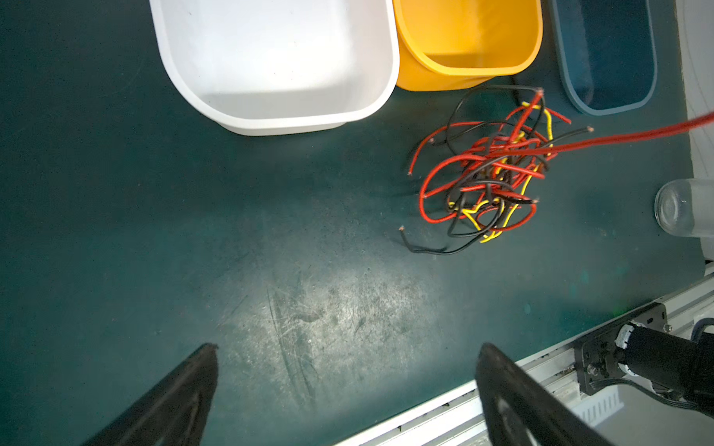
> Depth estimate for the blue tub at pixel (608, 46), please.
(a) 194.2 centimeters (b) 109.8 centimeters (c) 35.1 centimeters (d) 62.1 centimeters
c
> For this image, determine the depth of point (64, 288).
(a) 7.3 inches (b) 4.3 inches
a
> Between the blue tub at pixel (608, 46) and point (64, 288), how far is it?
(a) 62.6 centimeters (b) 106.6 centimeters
a
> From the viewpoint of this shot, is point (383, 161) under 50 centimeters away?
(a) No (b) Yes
b
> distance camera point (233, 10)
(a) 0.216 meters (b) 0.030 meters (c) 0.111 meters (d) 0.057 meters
a
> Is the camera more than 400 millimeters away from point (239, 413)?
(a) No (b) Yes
a
